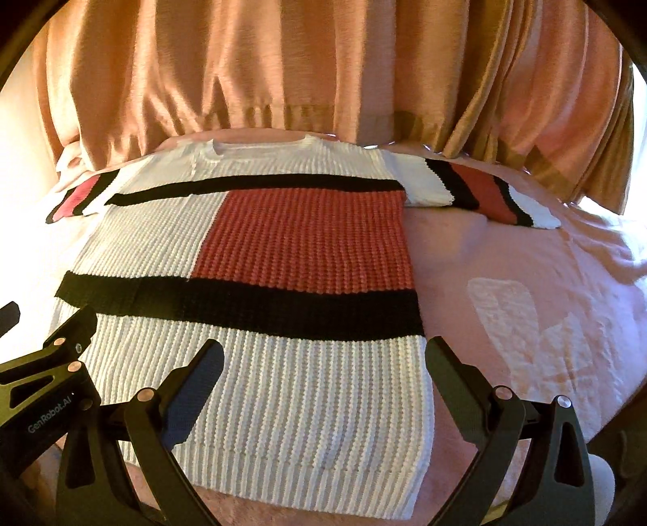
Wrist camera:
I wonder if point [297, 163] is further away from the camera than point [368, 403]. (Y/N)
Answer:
Y
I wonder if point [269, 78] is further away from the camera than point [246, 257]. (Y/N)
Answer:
Y
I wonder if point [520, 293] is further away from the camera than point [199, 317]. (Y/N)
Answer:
Y
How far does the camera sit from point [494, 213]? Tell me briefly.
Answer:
That's 34.0 centimeters.
